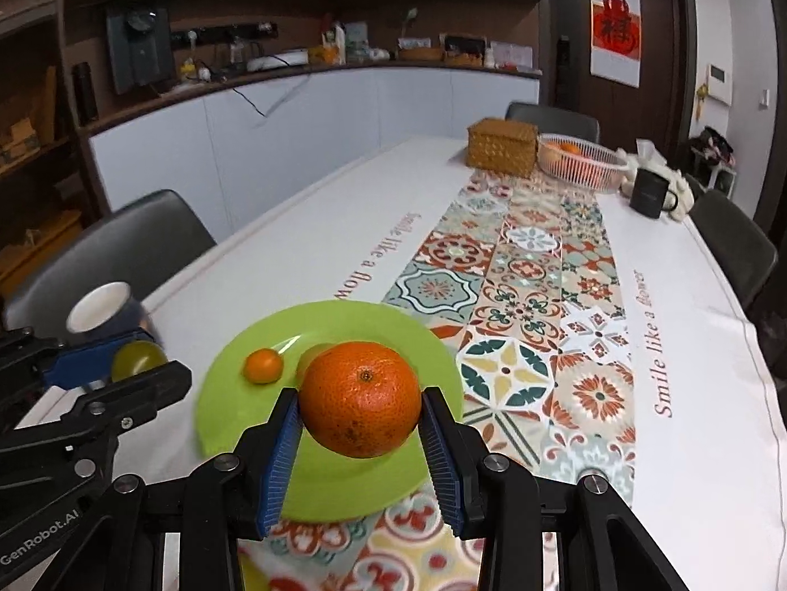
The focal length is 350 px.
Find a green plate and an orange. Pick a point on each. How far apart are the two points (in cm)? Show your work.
Green plate: pixel (331, 486), depth: about 21.6 cm
Orange: pixel (359, 394), depth: about 10.6 cm
Gap across the image: about 9.9 cm
Depth gap = 21.6 - 10.6 = 11.0 cm
Straight-line distance = sqrt(gap across the image^2 + depth gap^2) = sqrt(9.9^2 + 11.0^2) = 14.8 cm
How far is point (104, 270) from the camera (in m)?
0.407
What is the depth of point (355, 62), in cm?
150.6
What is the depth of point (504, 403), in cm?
27.1
